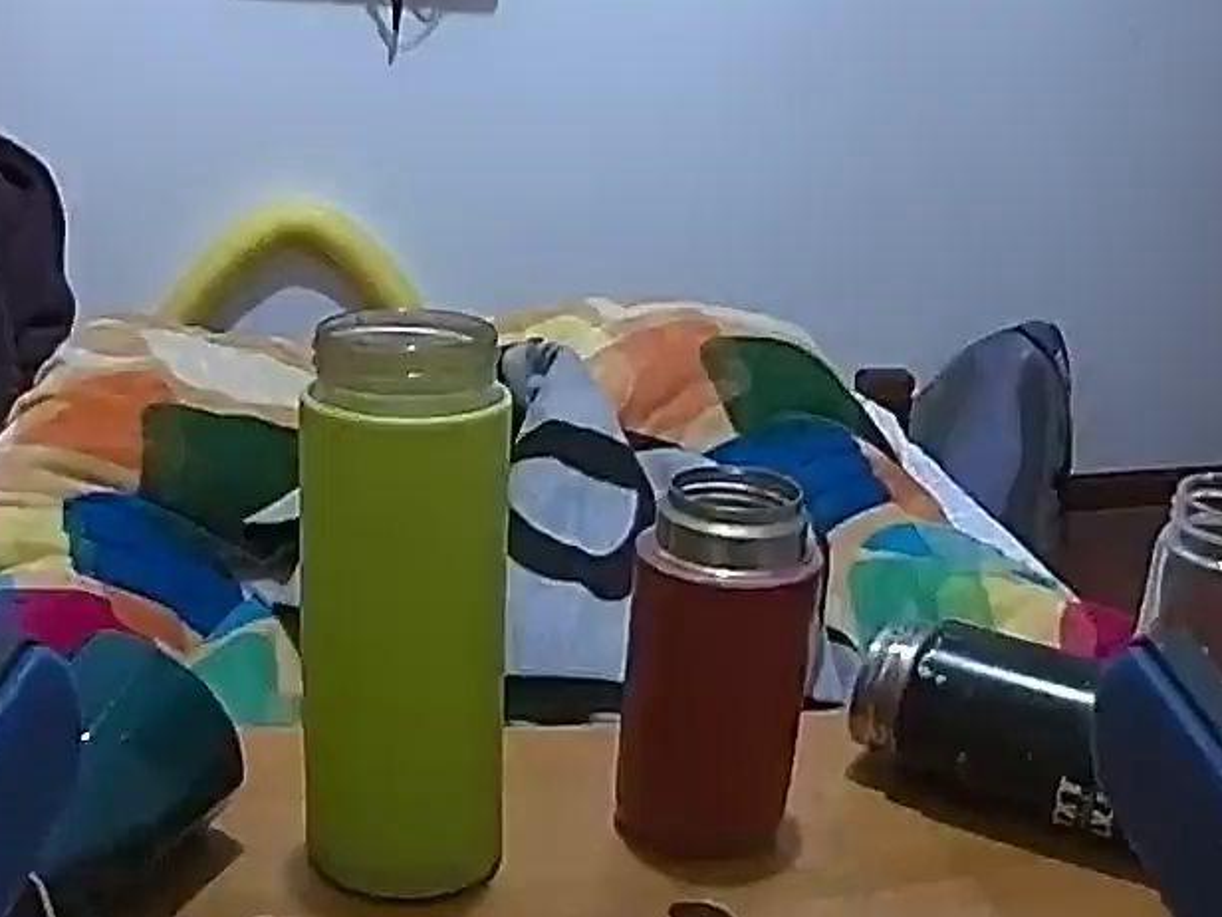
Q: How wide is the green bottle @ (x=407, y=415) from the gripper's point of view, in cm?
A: Roughly 5.8 cm.
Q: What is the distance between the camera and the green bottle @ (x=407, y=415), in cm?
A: Estimated at 32.4 cm.
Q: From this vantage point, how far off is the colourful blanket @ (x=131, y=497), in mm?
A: It's roughly 830 mm from the lens.
